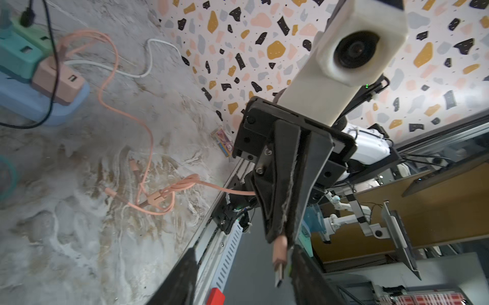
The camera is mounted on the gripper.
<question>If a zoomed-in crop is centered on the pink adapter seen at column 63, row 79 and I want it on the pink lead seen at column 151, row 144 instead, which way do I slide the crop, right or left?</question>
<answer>Right</answer>
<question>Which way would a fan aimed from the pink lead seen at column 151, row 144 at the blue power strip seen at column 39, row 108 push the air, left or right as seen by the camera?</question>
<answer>Left</answer>
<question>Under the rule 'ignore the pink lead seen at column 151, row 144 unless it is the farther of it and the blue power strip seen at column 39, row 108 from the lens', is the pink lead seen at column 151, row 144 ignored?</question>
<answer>No</answer>
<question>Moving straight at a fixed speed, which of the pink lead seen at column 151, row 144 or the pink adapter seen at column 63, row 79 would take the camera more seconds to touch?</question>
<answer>The pink lead</answer>
